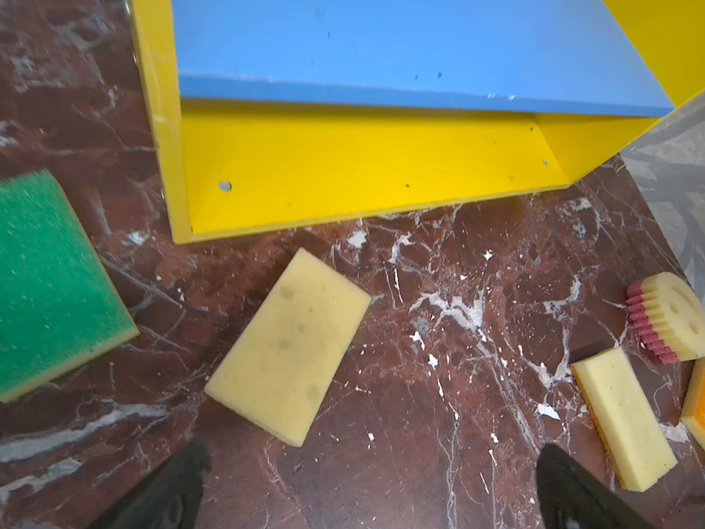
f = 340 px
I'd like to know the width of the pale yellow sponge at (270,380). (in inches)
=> 2.7
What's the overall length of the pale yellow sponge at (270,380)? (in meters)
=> 0.115
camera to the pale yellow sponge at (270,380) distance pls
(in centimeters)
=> 22.6
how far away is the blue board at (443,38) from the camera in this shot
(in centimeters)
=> 23.5
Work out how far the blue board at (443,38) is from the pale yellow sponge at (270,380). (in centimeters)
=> 24.7
